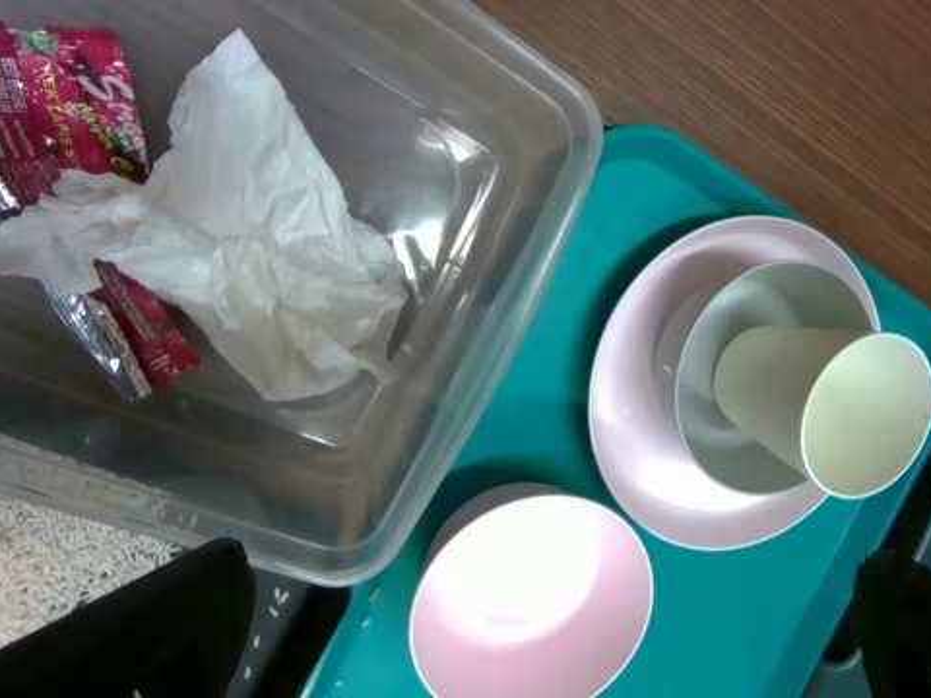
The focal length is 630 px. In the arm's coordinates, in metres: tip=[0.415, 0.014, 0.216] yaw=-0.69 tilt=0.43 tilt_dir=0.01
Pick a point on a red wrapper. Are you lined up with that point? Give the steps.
Red wrapper: at (53, 78)
Spot straight below the gripper: (401, 340)
Gap right in the image ≈ -0.121 m
Gap up in the image ≈ 0.104 m
Image right, in the arm's axes = (cos(yaw), sin(yaw)) = (cos(-0.69), sin(-0.69)) = (0.771, -0.637)
Image up, in the arm's axes = (-sin(yaw), cos(yaw)) = (0.637, 0.771)
Move = gap right × image right + gap up × image up = -0.121 × (0.771, -0.637) + 0.104 × (0.637, 0.771) = (-0.027, 0.157) m
New position = tip + move = (0.415, 0.014) + (-0.027, 0.157) = (0.388, 0.171) m
Length of the move = √((-0.027)² + 0.157²) = 0.159 m
Lined up (within 0.02 m)? 0.159 ≥ 0.02, so no
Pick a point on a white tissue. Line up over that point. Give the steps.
White tissue: at (245, 253)
Spot straight below the gripper: (401, 340)
Gap right in the image ≈ -0.061 m
Gap up in the image ≈ 0.042 m
Image right, in the arm's axes = (cos(yaw), sin(yaw)) = (cos(-0.69), sin(-0.69)) = (0.771, -0.637)
Image up, in the arm's axes = (-sin(yaw), cos(yaw)) = (0.637, 0.771)
Move = gap right × image right + gap up × image up = -0.061 × (0.771, -0.637) + 0.042 × (0.637, 0.771) = (-0.020, 0.071) m
New position = tip + move = (0.415, 0.014) + (-0.020, 0.071) = (0.395, 0.085) m
Length of the move = √((-0.020)² + 0.071²) = 0.074 m
Lined up already (within 0.02 m)? 0.074 ≥ 0.02, so no
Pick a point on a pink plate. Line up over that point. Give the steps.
Pink plate: at (642, 446)
Spot straight below the gripper: (401, 340)
Gap right in the image ≈ 0.126 m
Gap up in the image ≈ -0.063 m
Image right, in the arm's axes = (cos(yaw), sin(yaw)) = (cos(-0.69), sin(-0.69)) = (0.771, -0.637)
Image up, in the arm's axes = (-sin(yaw), cos(yaw)) = (0.637, 0.771)
Move = gap right × image right + gap up × image up = 0.126 × (0.771, -0.637) + (-0.063) × (0.637, 0.771) = (0.057, -0.129) m
New position = tip + move = (0.415, 0.014) + (0.057, -0.129) = (0.472, -0.115) m
Length of the move = √(0.057² + (-0.129)²) = 0.141 m
Lined up already (within 0.02 m)? 0.141 ≥ 0.02, so no
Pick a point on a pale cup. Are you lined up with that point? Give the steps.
Pale cup: at (834, 396)
Spot straight below the gripper: (401, 340)
Gap right in the image ≈ 0.175 m
Gap up in the image ≈ -0.017 m
Image right, in the arm's axes = (cos(yaw), sin(yaw)) = (cos(-0.69), sin(-0.69)) = (0.771, -0.637)
Image up, in the arm's axes = (-sin(yaw), cos(yaw)) = (0.637, 0.771)
Move = gap right × image right + gap up × image up = 0.175 × (0.771, -0.637) + (-0.017) × (0.637, 0.771) = (0.124, -0.125) m
New position = tip + move = (0.415, 0.014) + (0.124, -0.125) = (0.539, -0.111) m
Length of the move = √(0.124² + (-0.125)²) = 0.176 m
Lined up (within 0.02 m)? 0.176 ≥ 0.02, so no
